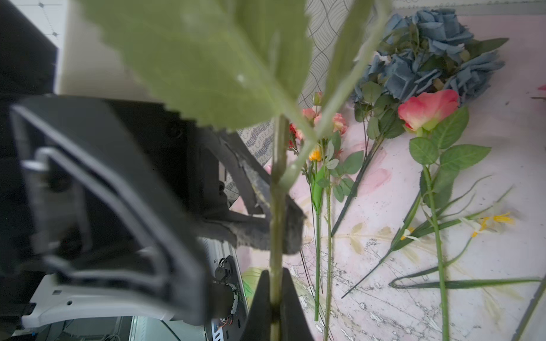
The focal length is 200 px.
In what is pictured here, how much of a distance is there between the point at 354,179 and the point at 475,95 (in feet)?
0.711

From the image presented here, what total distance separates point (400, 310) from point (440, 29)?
1.224 feet

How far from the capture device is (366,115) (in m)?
0.429

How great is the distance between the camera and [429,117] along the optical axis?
0.977 ft

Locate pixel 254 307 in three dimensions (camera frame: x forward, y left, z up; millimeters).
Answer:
(71, 7, -46)

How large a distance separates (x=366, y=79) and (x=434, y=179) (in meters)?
0.234

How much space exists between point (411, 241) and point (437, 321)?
0.089 metres

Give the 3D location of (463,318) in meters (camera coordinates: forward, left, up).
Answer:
(0.234, -0.221, -0.161)

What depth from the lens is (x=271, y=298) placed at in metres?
0.074

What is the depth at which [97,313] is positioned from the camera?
1.020ft

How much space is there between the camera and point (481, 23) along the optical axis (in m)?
0.354

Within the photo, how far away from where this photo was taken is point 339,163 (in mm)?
426

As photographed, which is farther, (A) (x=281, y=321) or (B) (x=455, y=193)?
(B) (x=455, y=193)

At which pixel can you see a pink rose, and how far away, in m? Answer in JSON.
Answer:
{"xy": [430, 110], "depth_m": 0.295}

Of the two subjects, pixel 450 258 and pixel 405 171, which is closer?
pixel 450 258

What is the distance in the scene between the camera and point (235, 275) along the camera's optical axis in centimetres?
50.4

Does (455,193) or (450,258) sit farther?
(455,193)

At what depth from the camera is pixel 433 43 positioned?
28.8cm
